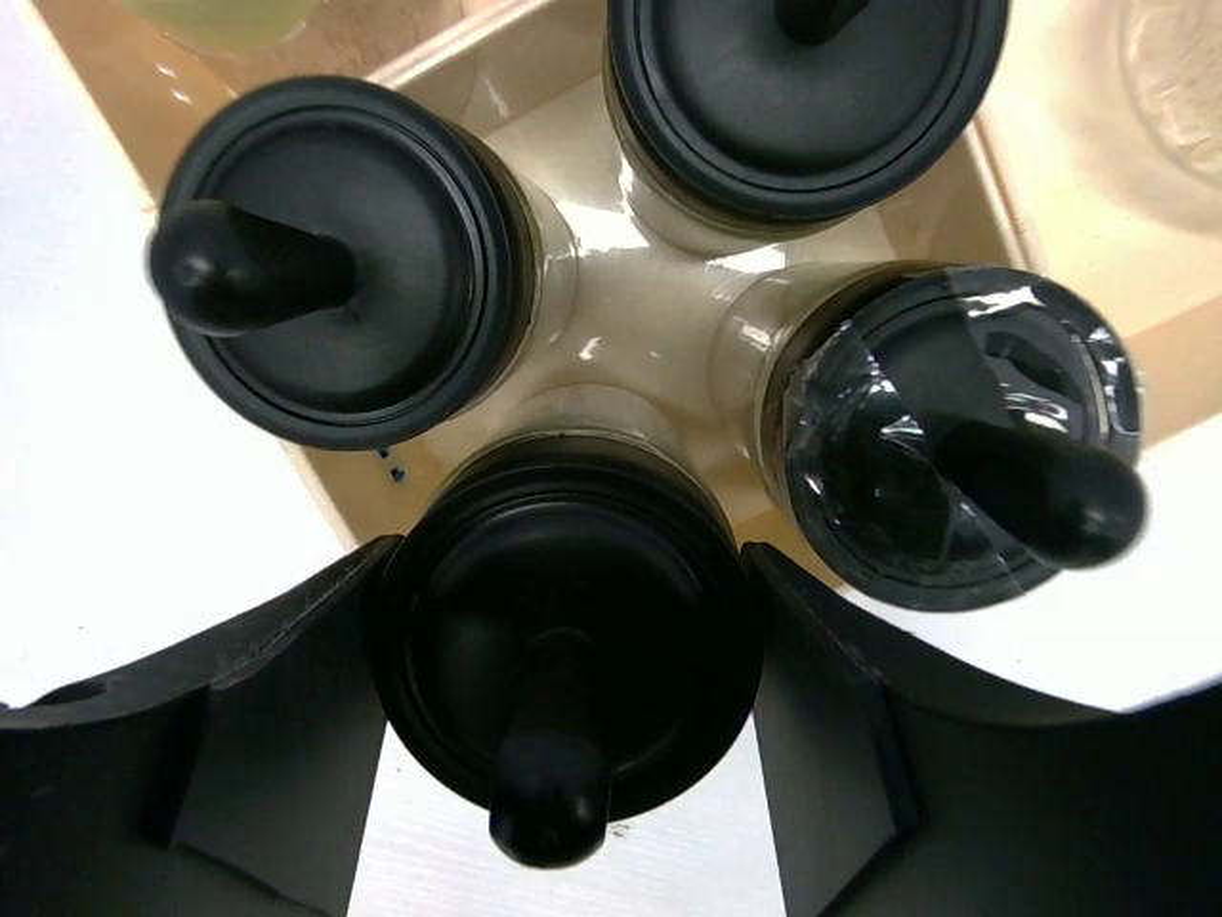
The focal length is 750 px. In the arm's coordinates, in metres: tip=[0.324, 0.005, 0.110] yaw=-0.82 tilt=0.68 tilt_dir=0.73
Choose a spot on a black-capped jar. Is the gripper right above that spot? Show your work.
Black-capped jar: pixel (554, 660)
Going straight down, the gripper lands at: (575, 556)
Offset right in the picture ≈ -0.002 m
Offset up in the picture ≈ -0.002 m
Picture right, in the arm's axes = (cos(yaw), sin(yaw)) = (cos(-0.82), sin(-0.82)) = (0.682, -0.731)
Picture up, in the arm's axes = (-sin(yaw), cos(yaw)) = (0.731, 0.682)
Move = offset right * picture right + offset up * picture up = -0.002 * (0.682, -0.731) + (-0.002) * (0.731, 0.682) = (-0.003, 0.000) m
New position = tip + move = (0.324, 0.005) + (-0.003, 0.000) = (0.321, 0.005) m
Length of the move = sqrt((-0.003)^2 + 0.000^2) = 0.003 m
Lined up (within 0.02 m)? 0.003 < 0.02, so yes
